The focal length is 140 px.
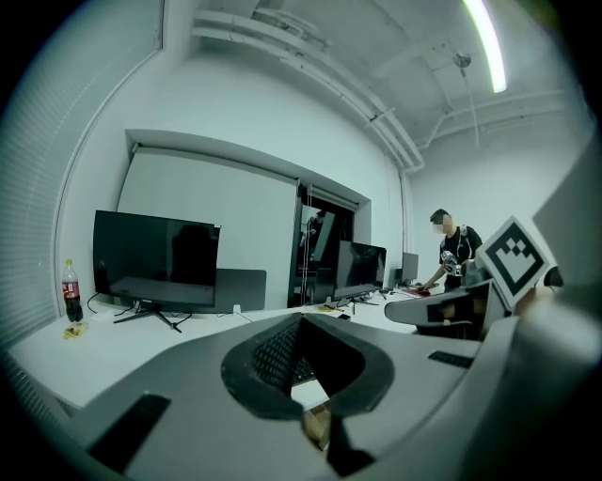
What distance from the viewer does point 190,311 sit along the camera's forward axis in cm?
59.1

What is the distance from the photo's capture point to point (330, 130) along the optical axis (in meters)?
1.280

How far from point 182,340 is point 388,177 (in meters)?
2.794

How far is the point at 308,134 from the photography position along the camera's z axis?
1.114m

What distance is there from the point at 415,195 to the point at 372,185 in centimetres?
141.5

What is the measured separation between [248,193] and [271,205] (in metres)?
0.188

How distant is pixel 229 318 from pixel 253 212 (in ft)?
2.286

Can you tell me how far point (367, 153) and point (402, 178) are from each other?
1.136 m

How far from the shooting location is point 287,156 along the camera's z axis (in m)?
0.982

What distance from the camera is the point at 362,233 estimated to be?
1.582 metres

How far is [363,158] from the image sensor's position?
5.106ft

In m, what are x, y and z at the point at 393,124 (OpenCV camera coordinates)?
(1.228, -1.560, 1.354)

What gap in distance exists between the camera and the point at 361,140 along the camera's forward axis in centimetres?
159.7

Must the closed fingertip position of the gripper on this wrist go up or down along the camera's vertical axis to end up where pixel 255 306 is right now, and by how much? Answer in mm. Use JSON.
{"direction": "down", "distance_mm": 320}

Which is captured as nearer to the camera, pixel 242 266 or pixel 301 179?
pixel 242 266

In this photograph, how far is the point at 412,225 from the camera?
2.159 metres

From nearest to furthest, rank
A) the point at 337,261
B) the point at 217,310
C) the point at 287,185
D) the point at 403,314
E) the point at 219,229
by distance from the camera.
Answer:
the point at 403,314 → the point at 219,229 → the point at 217,310 → the point at 337,261 → the point at 287,185

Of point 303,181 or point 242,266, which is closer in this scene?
point 242,266

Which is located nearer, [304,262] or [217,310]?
[217,310]

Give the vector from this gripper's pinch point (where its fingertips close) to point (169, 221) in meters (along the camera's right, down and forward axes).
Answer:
(-0.542, -0.140, 0.348)

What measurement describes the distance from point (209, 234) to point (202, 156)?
697 millimetres

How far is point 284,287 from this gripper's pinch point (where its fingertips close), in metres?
1.032

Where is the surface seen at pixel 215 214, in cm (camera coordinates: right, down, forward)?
(-55.7, -18.2, 84.9)

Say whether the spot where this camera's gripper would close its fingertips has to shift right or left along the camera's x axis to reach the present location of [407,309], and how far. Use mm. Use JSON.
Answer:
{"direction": "right", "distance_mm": 113}

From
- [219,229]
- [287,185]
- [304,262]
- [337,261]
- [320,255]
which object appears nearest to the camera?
[219,229]

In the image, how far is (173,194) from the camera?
2.314 feet

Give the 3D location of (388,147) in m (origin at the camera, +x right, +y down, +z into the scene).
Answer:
(1.383, -1.512, 1.796)
